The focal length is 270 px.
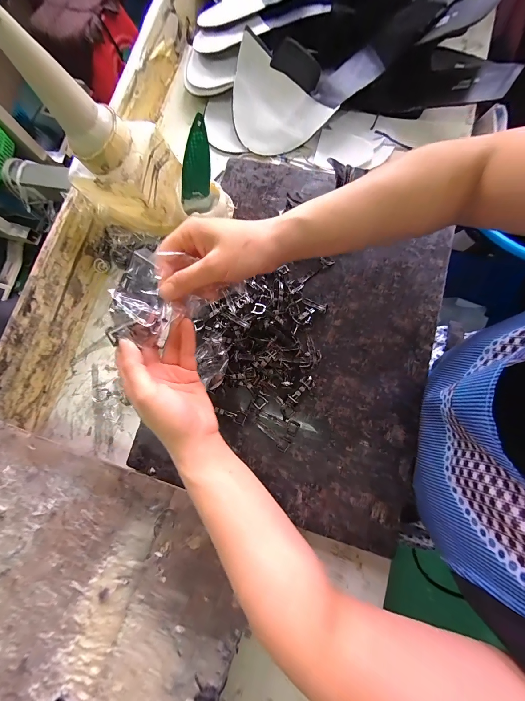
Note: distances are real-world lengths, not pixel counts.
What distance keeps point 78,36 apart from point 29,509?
165.3 centimetres

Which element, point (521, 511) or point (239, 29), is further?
point (239, 29)

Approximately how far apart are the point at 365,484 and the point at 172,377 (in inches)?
10.46

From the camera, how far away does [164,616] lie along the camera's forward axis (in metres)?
0.292

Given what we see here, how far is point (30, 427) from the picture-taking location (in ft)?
1.313

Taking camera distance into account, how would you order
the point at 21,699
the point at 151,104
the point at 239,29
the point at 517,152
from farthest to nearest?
1. the point at 151,104
2. the point at 239,29
3. the point at 21,699
4. the point at 517,152

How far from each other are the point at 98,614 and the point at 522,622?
1.237ft

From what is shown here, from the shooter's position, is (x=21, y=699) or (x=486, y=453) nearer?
(x=486, y=453)

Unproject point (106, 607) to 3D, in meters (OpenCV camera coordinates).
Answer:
(-0.170, 0.279, 0.291)

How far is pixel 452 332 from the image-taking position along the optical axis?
47.0cm

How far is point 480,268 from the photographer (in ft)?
2.820

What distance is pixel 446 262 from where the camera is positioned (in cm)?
37.0

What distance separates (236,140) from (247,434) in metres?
0.485

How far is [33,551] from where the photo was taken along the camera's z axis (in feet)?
0.975

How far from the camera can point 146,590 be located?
0.296m

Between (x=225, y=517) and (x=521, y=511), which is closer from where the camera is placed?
(x=521, y=511)

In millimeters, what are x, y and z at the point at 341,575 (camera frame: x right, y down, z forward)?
(99, 281, 333)

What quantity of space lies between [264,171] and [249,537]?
0.486 m

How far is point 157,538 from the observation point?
306 millimetres

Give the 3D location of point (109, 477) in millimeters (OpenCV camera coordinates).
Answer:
(-181, 150, 316)

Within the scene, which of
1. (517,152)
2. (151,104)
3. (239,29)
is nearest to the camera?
(517,152)

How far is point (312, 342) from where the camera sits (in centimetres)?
36.7

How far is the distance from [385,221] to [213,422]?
0.271 meters
